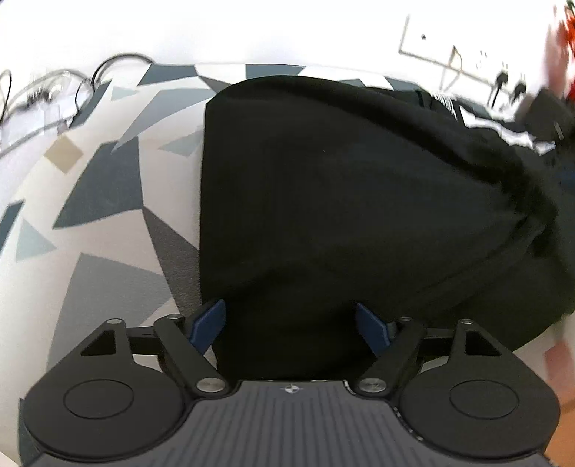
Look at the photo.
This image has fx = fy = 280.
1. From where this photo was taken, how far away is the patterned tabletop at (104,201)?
216mm
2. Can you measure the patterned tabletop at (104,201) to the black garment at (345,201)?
214mm
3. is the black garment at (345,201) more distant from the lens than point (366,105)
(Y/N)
N
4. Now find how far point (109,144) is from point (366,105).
288mm
